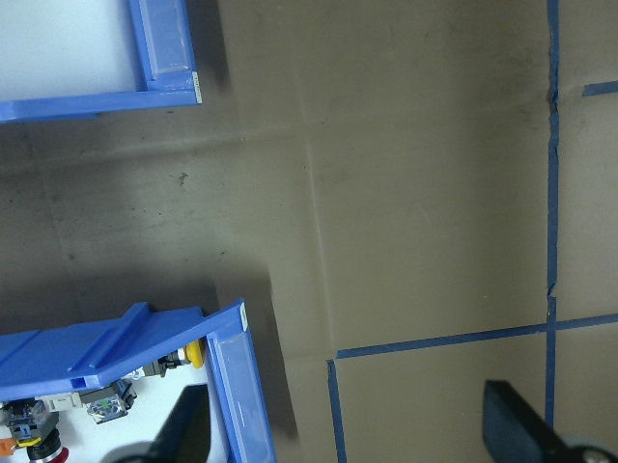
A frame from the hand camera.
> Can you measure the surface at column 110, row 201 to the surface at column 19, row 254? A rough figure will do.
Approximately 11cm
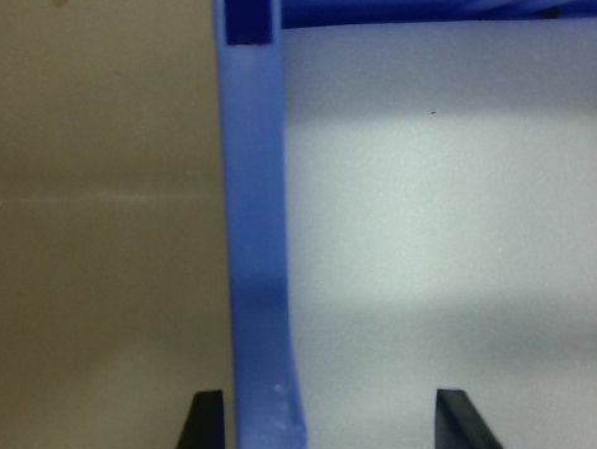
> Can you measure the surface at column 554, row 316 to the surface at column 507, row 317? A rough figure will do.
Approximately 2cm
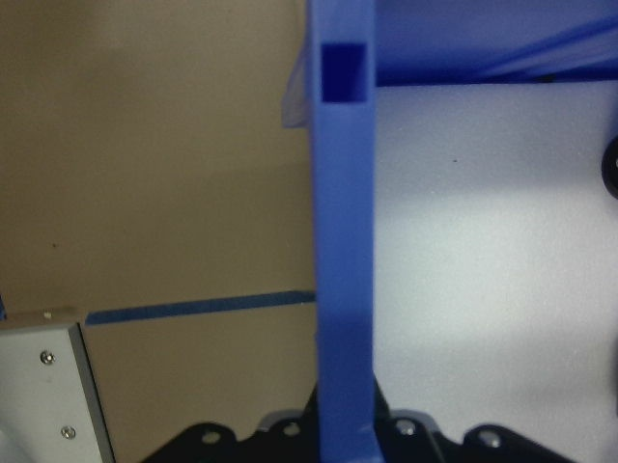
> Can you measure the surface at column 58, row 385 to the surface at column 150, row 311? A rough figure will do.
Approximately 8cm
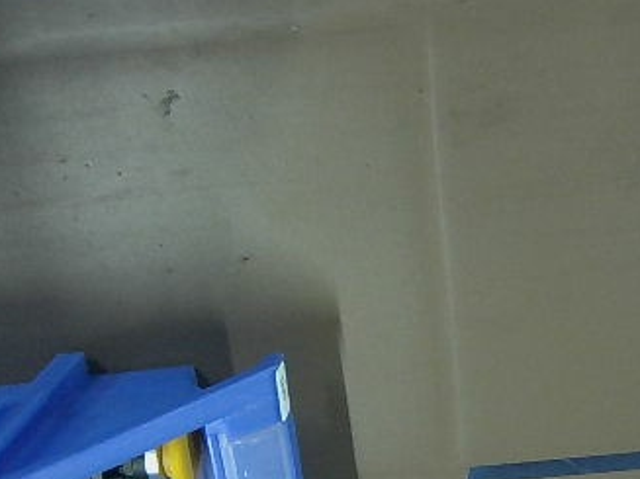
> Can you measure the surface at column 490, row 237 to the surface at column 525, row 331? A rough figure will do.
Approximately 5cm
